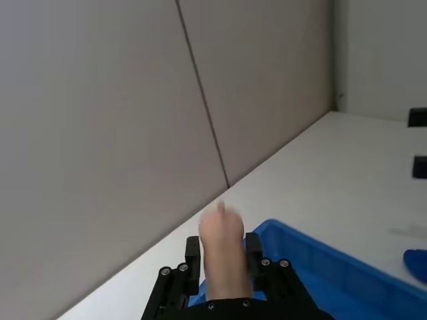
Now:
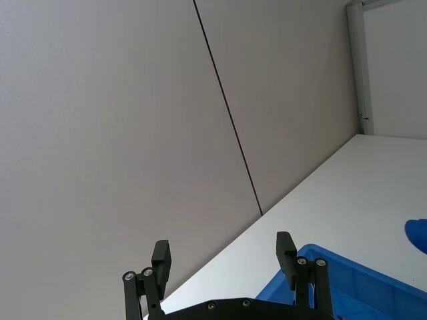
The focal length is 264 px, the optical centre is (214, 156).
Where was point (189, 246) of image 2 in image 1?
[149, 217]
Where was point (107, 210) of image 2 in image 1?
[55, 176]
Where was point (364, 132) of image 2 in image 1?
[338, 109]
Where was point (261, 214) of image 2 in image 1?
[228, 186]
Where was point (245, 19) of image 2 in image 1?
out of view
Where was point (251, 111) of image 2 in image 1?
[222, 78]
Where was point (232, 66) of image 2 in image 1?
[204, 25]
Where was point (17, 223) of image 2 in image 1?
out of view
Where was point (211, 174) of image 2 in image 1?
[175, 143]
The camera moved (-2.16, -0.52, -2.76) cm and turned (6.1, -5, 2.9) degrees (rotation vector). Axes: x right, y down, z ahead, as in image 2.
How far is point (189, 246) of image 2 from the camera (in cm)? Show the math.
Match in image 1: (149, 217)
Lens distortion: small
Without the rotation = (149, 217) rotated by (-6.1, 5, -2.9) degrees = (175, 249)
Shift in x = 175 − 189 = -14 px
Pixels from centre = 175 − 214 = -39 px
Depth = (focal length × move right − pixels from centre × move ahead) / shift = (264 × (-2.16) − (-39) × (-2.76)) / (-14) = (-570.24 − 107.64) / (-14) = -677.88 / (-14) = 48.4 cm
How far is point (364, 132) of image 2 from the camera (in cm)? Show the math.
Match in image 1: (338, 109)
Lens distortion: small
Without the rotation = (338, 109) rotated by (-6.1, 5, -2.9) degrees = (363, 129)
Shift in y = 129 − 132 = -3 px, too small to triangulate
Estimated depth ≈ 76.2 cm
